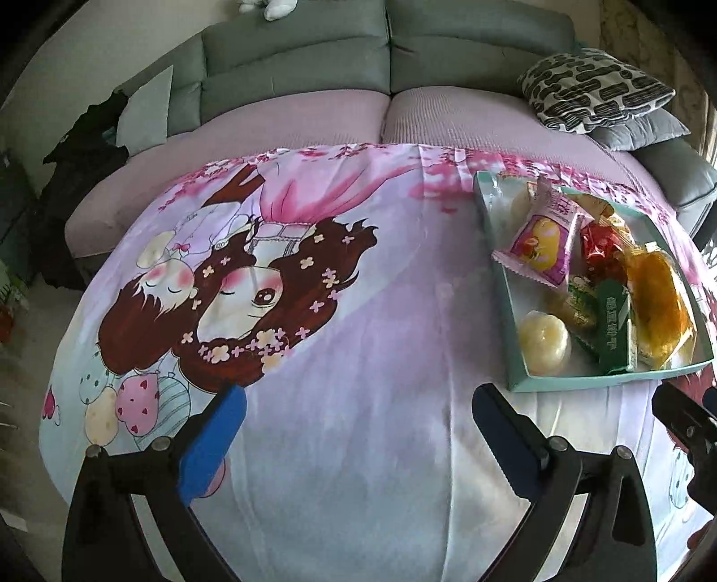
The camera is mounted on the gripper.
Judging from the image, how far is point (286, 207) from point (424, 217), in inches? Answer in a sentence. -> Measured in 3D, the distance from point (286, 207) to point (424, 217) is 6.0 in.
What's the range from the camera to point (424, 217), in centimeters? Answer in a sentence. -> In camera coordinates, point (424, 217) has a depth of 26.0 cm.
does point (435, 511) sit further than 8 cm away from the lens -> yes
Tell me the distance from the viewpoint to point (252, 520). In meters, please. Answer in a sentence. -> The camera is separated from point (252, 520) by 0.127 m.
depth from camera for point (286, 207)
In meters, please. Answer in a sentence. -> Point (286, 207) is at a depth of 0.293 m.
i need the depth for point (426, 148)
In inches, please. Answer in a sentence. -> Point (426, 148) lies at roughly 14.1 in from the camera.
